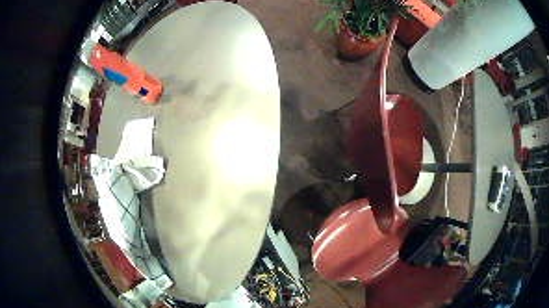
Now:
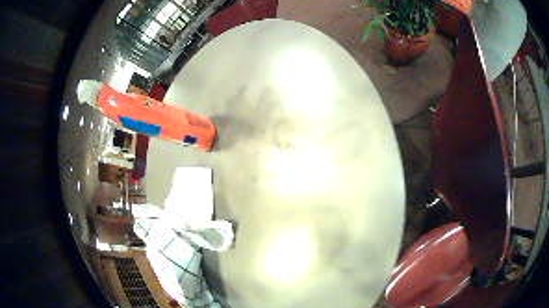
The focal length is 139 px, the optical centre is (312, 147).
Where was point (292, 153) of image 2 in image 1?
[210, 103]
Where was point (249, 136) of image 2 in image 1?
[185, 92]
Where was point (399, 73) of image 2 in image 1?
[343, 67]
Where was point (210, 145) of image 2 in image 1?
[156, 99]
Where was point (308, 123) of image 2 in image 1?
[224, 84]
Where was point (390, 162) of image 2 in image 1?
[271, 111]
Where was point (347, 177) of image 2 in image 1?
[241, 119]
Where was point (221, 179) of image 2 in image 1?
[161, 126]
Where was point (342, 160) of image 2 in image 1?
[240, 108]
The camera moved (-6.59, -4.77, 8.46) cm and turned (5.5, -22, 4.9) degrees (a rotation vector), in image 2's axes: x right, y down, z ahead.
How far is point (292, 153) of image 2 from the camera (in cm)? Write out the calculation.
Match in image 1: (210, 103)
Lens distortion: too large to triangulate
Depth ≈ 16.8 cm
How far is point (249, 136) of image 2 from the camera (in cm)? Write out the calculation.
Match in image 1: (185, 92)
Lens distortion: too large to triangulate
Depth ≈ 19.3 cm
